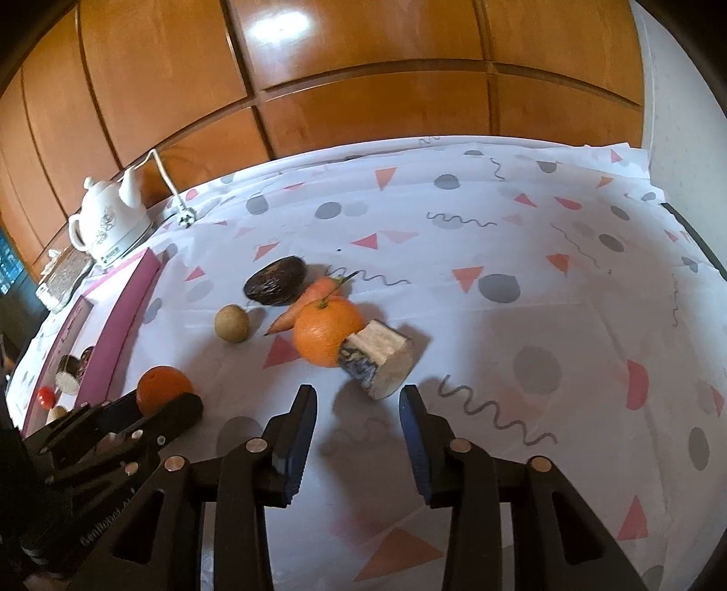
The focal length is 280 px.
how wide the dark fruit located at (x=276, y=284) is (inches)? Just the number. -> 1.8
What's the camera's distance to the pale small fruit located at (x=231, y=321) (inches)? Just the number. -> 6.8
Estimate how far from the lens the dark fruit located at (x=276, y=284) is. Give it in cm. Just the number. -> 18.0
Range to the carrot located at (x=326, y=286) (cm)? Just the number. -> 17.9
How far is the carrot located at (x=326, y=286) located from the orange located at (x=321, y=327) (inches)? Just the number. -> 1.9
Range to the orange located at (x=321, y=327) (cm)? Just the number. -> 13.8
